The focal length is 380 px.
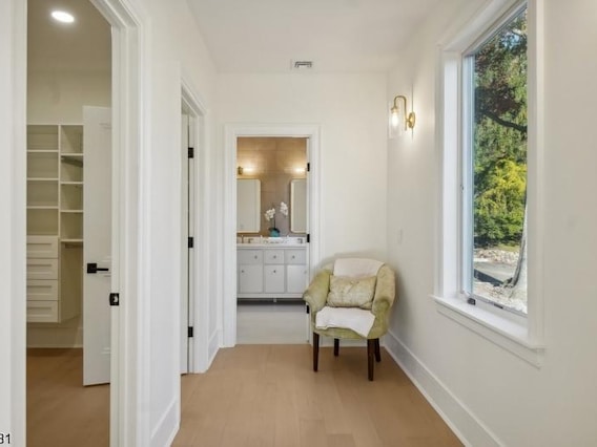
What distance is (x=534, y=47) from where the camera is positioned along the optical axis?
154 cm

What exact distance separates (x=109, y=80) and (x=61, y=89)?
449 mm

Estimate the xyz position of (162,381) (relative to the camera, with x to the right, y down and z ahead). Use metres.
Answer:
(-0.73, 0.84, 2.00)

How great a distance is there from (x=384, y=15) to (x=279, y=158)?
3582mm

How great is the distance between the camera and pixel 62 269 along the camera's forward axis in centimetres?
340

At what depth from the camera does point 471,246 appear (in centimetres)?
237

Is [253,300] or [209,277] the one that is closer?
[209,277]

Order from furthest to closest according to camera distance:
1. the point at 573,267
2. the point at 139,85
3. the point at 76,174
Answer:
1. the point at 76,174
2. the point at 139,85
3. the point at 573,267

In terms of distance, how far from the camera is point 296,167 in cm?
611

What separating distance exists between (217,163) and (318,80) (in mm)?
1300

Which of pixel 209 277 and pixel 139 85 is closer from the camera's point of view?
pixel 139 85

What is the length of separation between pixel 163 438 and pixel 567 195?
2.17 metres

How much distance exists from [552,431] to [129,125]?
7.00 feet

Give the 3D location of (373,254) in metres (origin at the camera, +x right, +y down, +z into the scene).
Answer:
(0.74, 0.31, 3.74)

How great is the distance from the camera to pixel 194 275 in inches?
121

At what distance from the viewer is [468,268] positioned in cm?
238

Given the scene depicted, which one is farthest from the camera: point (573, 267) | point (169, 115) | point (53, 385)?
point (53, 385)

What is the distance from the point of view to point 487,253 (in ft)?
7.04

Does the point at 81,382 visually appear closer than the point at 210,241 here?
Yes

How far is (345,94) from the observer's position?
374 centimetres

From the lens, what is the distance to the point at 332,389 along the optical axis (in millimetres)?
2764

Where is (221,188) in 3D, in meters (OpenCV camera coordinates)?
(-0.76, -0.34, 3.67)

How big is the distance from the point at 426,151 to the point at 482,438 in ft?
5.83
